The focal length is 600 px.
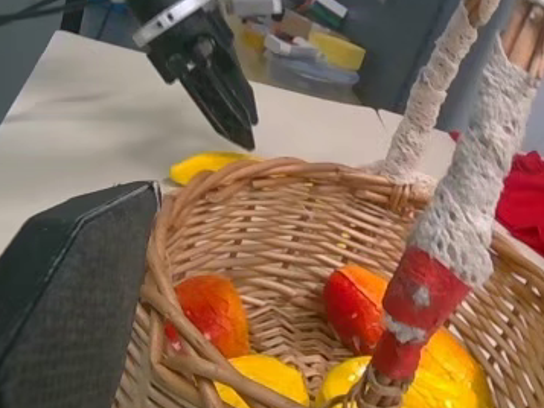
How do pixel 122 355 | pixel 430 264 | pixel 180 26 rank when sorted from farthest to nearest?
pixel 180 26 → pixel 430 264 → pixel 122 355

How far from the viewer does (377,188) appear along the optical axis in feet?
1.028

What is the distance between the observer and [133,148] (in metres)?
0.476

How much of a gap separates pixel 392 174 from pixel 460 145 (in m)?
0.179

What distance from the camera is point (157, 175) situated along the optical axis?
1.473ft

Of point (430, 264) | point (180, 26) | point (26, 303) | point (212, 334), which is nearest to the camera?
point (26, 303)

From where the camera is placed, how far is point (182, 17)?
40.2cm

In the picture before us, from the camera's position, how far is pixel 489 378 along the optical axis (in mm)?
295

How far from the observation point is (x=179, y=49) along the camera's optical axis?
16.13 inches

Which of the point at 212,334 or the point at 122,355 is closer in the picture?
the point at 122,355

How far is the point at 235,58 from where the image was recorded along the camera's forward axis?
424 mm

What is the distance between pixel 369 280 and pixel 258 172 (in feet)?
0.277

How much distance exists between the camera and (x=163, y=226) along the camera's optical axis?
23.5cm

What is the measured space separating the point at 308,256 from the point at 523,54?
0.209m

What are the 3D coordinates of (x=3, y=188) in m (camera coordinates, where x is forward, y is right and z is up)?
(0.396, -0.170, 0.011)

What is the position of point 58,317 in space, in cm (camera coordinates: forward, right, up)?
(6.7, -2.3, -1.2)

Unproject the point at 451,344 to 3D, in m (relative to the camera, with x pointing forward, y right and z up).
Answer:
(0.300, 0.091, -0.071)

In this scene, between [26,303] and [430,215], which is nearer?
[26,303]

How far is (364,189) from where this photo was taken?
0.315 metres

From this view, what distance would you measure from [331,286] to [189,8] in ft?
0.695

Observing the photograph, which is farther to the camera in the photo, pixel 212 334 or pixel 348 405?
pixel 212 334

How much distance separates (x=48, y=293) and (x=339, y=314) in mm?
261
